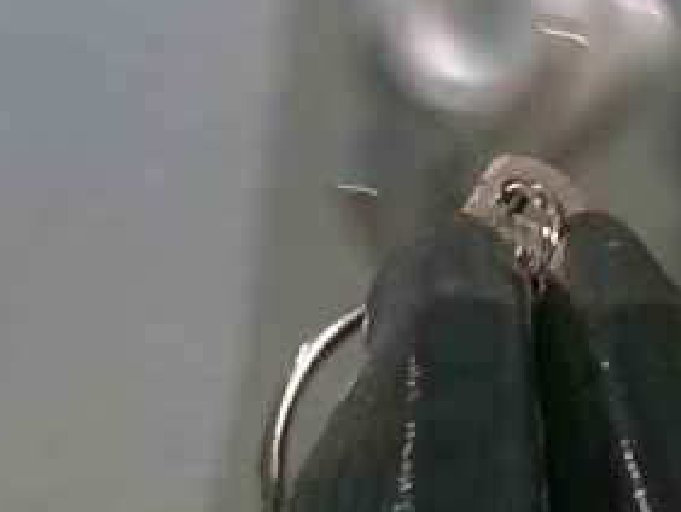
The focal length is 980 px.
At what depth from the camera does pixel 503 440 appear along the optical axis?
0.064 m

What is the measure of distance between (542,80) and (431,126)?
0.025 meters

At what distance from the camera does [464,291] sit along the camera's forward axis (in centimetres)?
7.7

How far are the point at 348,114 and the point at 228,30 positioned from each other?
44 millimetres

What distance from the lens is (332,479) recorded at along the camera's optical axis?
65 millimetres

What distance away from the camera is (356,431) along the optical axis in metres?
0.067

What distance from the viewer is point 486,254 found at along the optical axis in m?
0.085

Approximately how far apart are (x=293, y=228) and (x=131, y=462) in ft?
0.254

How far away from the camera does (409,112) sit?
6.23 inches

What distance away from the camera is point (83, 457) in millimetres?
247

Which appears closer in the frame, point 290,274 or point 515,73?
point 515,73

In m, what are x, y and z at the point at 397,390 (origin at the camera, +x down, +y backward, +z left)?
(0.009, -0.068, -0.004)

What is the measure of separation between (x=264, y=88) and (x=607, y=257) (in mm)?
119

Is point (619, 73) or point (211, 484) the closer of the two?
point (619, 73)

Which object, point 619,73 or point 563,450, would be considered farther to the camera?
point 619,73

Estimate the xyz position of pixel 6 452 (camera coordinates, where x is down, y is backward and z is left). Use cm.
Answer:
(5.2, -27.7, 8.8)

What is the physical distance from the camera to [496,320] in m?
0.074
